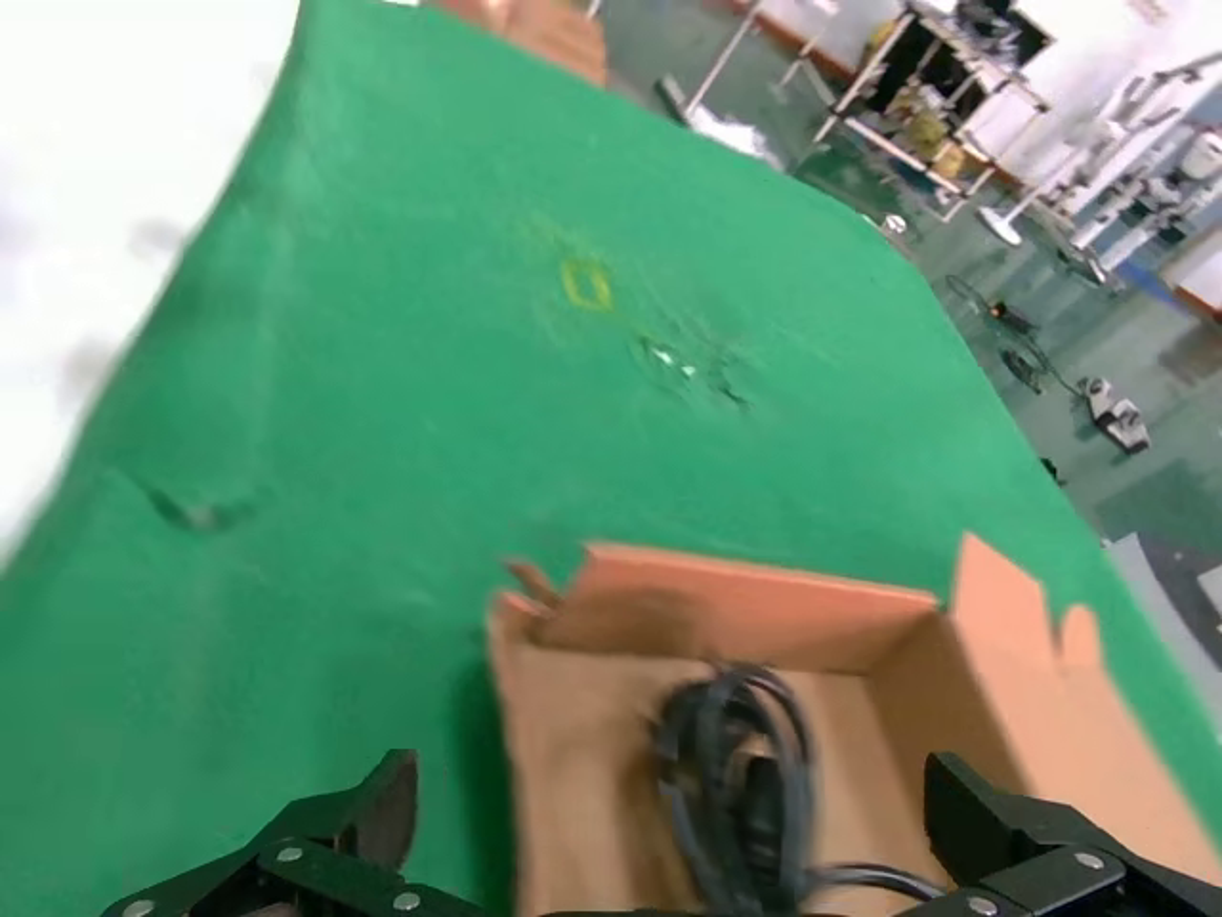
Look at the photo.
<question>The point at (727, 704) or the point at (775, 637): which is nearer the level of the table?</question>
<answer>It's the point at (775, 637).</answer>
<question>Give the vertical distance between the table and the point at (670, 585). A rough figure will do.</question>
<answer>It's 5 cm up.</answer>
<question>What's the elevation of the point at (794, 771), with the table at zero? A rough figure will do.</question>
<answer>Its height is 4 cm.</answer>
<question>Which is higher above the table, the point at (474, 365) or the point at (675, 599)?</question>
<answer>The point at (675, 599) is higher.</answer>
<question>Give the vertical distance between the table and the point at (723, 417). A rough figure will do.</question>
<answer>It's 0 cm up.</answer>
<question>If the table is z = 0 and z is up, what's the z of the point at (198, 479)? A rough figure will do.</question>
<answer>Its height is 2 cm.</answer>
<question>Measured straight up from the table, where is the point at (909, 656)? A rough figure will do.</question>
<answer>Its height is 3 cm.</answer>
